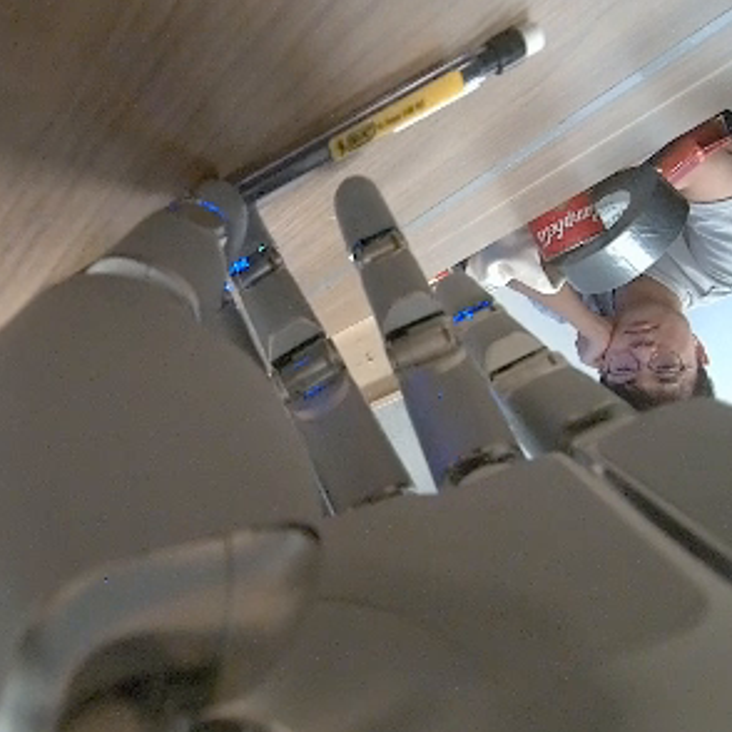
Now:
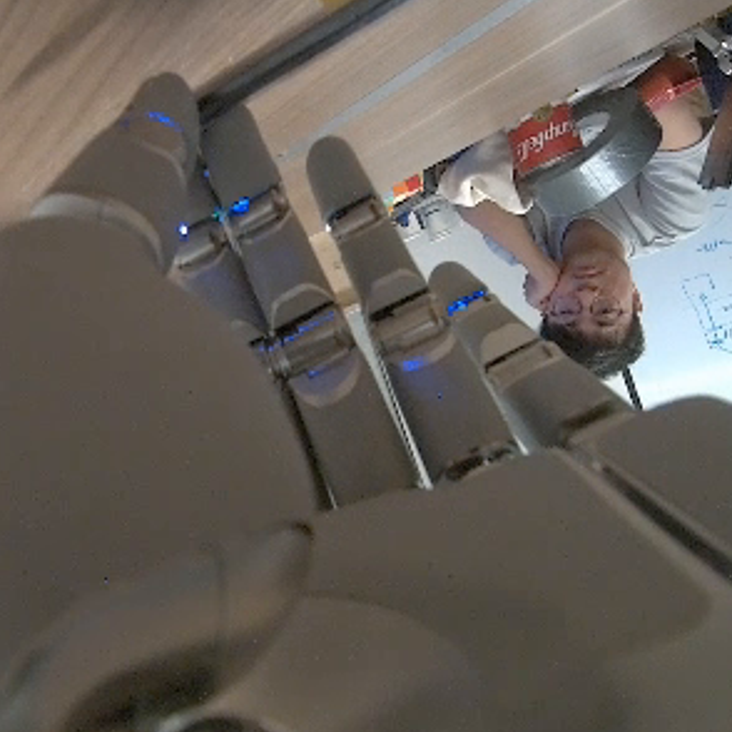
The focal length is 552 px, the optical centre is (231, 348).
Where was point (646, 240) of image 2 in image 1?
[703, 290]
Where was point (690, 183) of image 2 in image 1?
out of view
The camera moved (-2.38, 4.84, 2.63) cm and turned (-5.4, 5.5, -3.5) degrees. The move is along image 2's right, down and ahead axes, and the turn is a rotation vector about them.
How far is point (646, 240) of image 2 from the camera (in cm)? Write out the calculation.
Same point in image 1: (703, 290)
Lens distortion: small, but non-square pixels can throw off triangulation
Estimated depth ~ 116.7 cm
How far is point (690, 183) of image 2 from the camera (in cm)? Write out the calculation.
Same point in image 1: out of view, so can't triangulate
Estimated depth ~ 106.4 cm
